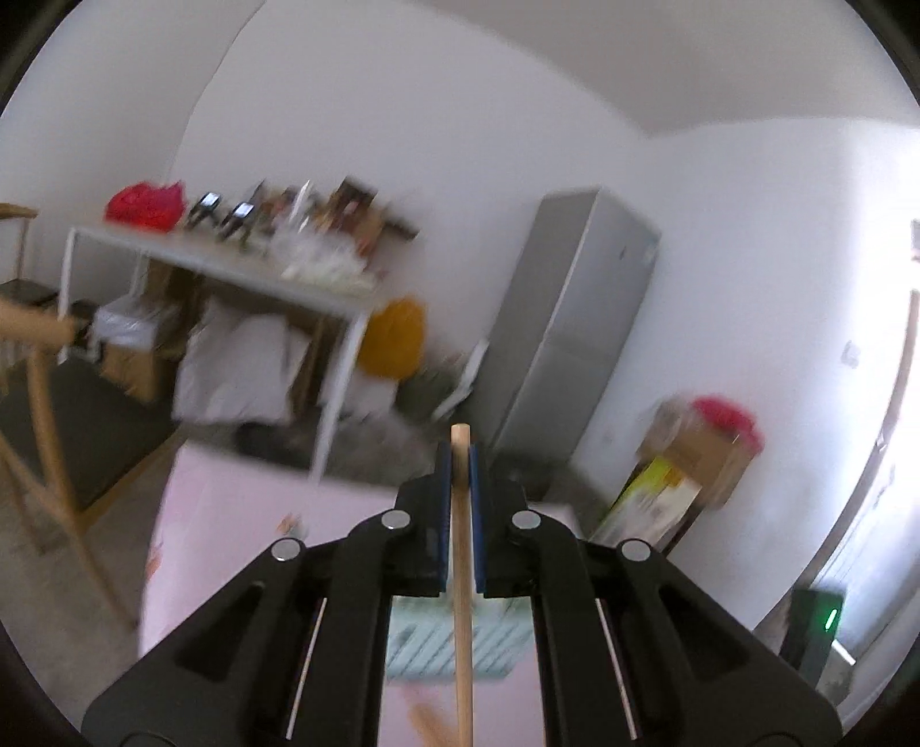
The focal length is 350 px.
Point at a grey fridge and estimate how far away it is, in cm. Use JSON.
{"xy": [586, 263], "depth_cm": 176.3}
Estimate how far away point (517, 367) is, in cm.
199.6
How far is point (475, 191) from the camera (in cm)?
204.1
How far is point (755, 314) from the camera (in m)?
1.33
